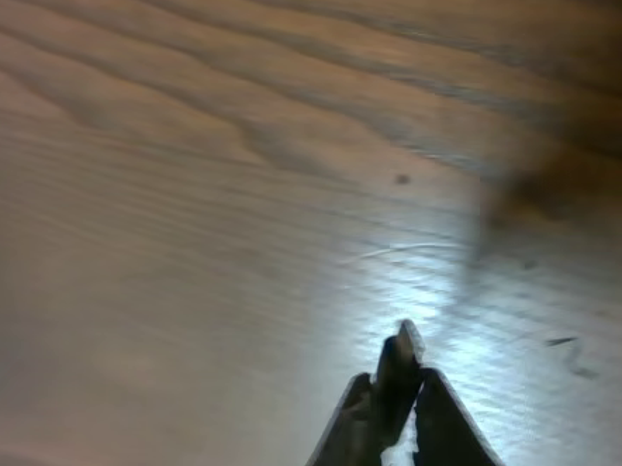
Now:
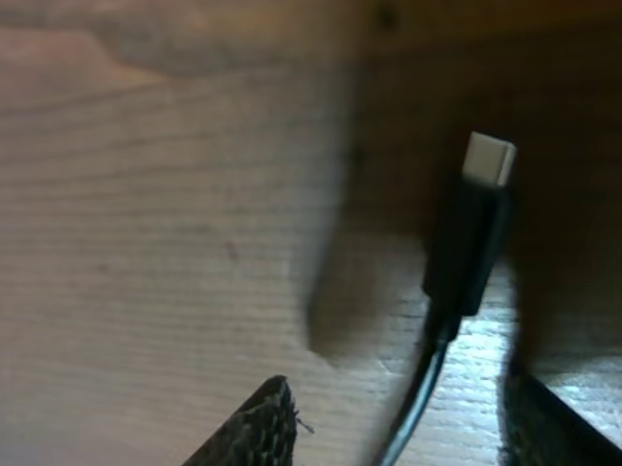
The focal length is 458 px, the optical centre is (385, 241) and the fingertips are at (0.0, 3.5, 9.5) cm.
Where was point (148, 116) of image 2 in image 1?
[249, 179]
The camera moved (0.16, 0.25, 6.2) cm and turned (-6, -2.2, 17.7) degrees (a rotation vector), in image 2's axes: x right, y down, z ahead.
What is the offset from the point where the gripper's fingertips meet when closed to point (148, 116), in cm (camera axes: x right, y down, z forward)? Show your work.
In image 1: (249, 179)
Lens distortion: small
Without the rotation = (249, 179) rotated by (6, 2.2, -17.7) degrees = (246, 173)
Shift in x = 246 - 148 = 98 px
Pixels from centre = 246 - 385 = -139 px
Depth = (focal length * move right - pixels from centre * move ahead) / shift = (458 * 0.16 - (-139) * 6.2) / 98 = (73.28 - (-861.8)) / 98 = 935.08 / 98 = 9.5 cm
Right of the camera = (x - centre x) * depth / focal length = (148 - 385) * 9.5 / 458 = -4.9 cm
Down from the camera = (y - centre y) * depth / focal length = (116 - 241) * 9.5 / 458 = -2.6 cm
From the fingertips = (right, down, depth) - fingertips = (-4.9, -2.6, 9.5) - (0.0, 3.5, 9.5) = (-4.9, -6.1, 0.0) cm
If I closed now, would that point be between the fingertips? no
